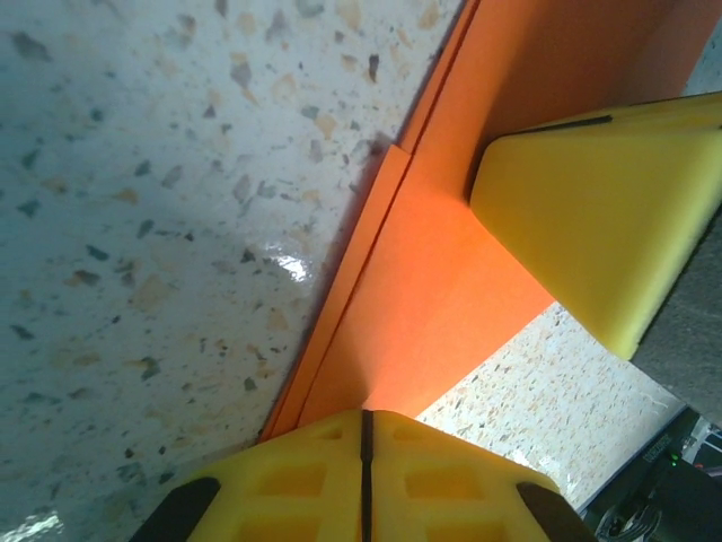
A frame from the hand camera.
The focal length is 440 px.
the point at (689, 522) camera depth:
31.5 cm
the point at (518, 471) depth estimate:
6.5 cm
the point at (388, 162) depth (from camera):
7.1 cm
